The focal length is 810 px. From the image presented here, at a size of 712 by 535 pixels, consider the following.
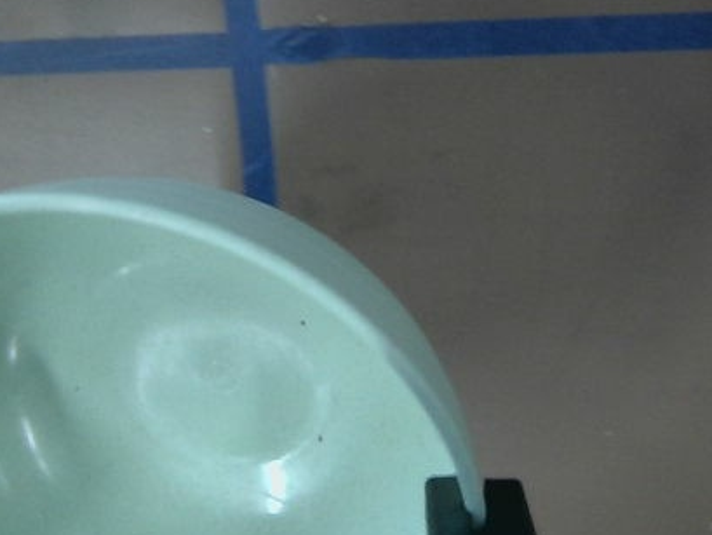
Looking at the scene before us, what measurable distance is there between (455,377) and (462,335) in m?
0.014

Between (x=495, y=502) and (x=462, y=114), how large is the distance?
0.121 metres

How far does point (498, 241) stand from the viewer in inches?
9.51

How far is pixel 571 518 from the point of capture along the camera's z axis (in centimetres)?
26.9

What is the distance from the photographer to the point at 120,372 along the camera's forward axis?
0.700 ft

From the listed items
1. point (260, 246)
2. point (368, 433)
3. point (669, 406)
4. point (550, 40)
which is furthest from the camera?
point (669, 406)

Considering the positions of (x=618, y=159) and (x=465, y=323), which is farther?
(x=465, y=323)

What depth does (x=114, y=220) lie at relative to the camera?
6.99 inches

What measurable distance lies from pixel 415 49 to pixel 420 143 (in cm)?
2.7

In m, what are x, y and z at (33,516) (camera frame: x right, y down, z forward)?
(-0.078, 0.060, 0.203)

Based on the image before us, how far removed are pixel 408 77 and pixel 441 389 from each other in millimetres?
111

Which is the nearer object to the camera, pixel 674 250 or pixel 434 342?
pixel 674 250

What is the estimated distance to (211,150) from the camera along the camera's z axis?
0.246 meters

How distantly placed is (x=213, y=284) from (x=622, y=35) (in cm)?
12.9

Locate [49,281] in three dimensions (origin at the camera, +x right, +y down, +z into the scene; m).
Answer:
(-0.070, 0.003, 0.191)

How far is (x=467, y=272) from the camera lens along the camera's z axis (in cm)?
24.6

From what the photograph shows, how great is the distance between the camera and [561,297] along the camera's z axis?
0.244 m

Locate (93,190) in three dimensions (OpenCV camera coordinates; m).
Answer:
(-0.051, -0.015, 0.161)

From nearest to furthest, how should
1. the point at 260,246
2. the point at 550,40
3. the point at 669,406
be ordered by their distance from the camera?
the point at 260,246, the point at 550,40, the point at 669,406

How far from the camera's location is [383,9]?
0.225 m

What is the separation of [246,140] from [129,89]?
0.123ft

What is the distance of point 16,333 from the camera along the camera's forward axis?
197 millimetres

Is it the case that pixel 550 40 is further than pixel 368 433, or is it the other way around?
pixel 550 40
